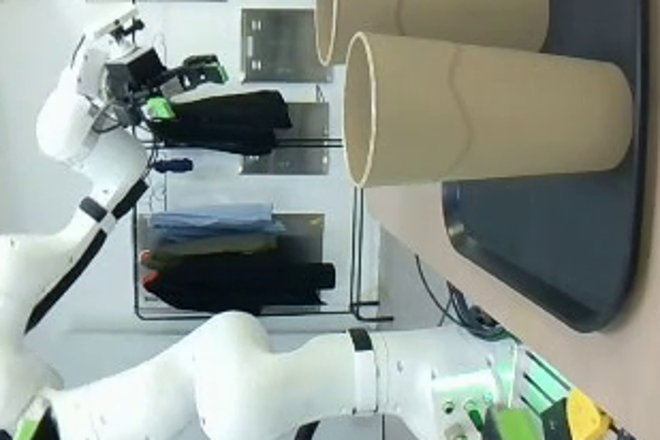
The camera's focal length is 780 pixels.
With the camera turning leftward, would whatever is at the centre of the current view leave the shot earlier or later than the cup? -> later
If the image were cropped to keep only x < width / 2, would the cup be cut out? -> yes
